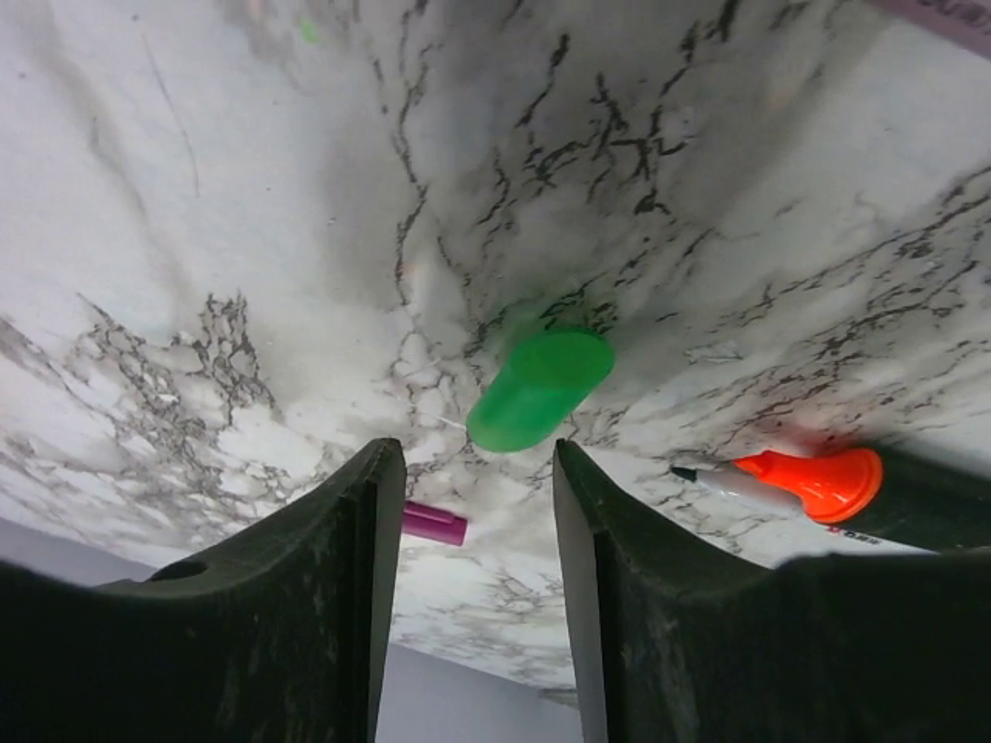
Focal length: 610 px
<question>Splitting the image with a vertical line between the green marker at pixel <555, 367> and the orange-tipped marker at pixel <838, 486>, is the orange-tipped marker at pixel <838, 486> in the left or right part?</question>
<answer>right</answer>
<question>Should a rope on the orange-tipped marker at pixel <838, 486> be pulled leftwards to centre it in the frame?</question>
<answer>yes</answer>
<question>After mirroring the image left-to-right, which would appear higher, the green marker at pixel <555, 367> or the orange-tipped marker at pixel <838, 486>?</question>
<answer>the green marker</answer>
